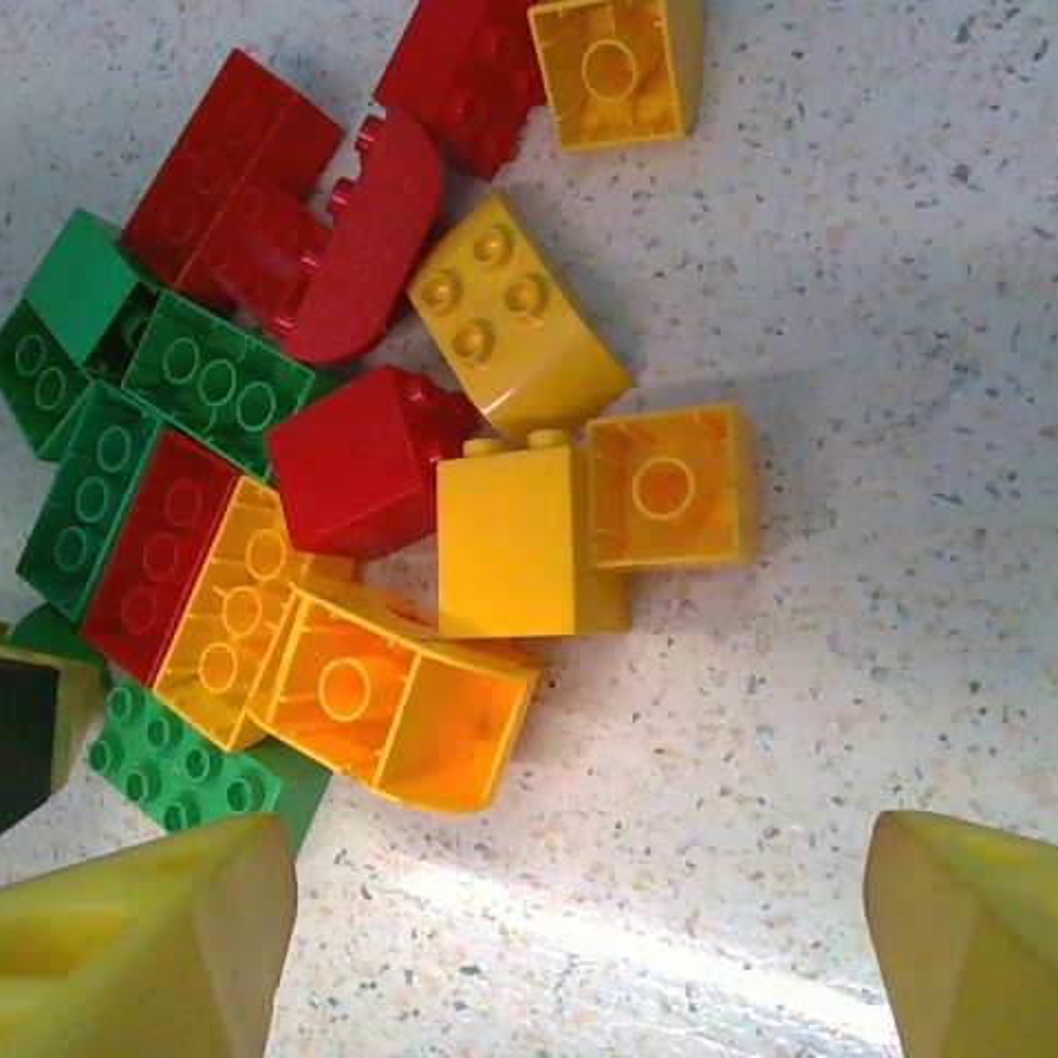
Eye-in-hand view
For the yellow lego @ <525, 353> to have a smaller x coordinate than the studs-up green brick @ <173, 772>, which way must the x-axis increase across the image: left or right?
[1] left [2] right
[1] left
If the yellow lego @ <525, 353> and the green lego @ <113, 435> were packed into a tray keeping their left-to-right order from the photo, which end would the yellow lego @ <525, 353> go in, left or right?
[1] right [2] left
[1] right
